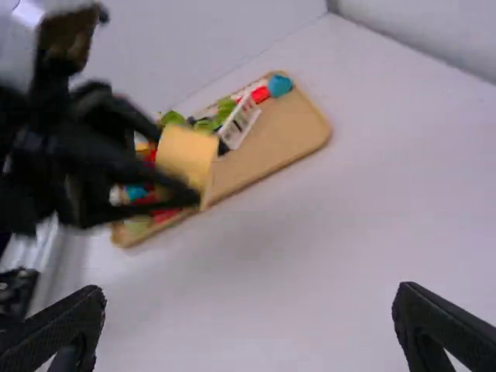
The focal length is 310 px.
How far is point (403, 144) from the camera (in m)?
0.365
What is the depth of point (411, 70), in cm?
44.5
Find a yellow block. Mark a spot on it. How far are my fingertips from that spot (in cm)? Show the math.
Where the fingertips would meet: pixel (251, 301), depth: about 9.5 cm
Yellow block: pixel (187, 151), depth: about 17.5 cm
Ahead = object depth - fingertip depth = 17.5 - 9.5 = 8.0 cm
Right of the fingertips: about -3.6 cm
Down from the fingertips: about -5.7 cm
Distance = sqrt(ahead^2 + right^2 + down^2) = sqrt(8.0^2 + (-3.6)^2 + (-5.7)^2) = 10.5 cm
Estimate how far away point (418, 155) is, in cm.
34.6
